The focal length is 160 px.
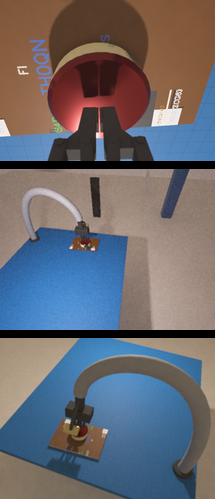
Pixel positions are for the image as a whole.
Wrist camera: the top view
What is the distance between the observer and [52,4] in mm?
122

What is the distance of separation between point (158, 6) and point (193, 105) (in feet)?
0.383

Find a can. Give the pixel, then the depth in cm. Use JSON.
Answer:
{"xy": [98, 85], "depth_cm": 12.0}

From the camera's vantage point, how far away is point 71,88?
119 millimetres

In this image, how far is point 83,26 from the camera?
132 mm

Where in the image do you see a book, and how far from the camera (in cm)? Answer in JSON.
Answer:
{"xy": [46, 26], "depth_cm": 12.9}

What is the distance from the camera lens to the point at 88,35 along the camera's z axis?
136mm

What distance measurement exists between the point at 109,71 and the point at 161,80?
0.239 feet

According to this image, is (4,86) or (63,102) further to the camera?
(4,86)

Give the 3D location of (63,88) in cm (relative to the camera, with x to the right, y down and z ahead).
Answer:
(-3.3, 0.6, 11.8)

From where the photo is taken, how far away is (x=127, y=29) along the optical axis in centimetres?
13.7

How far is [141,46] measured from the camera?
0.480 ft

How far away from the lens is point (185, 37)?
147 millimetres

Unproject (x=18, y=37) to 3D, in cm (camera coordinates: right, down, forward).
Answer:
(-7.5, -3.7, 13.0)

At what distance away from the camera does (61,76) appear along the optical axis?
113mm

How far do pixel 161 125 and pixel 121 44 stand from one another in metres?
0.114
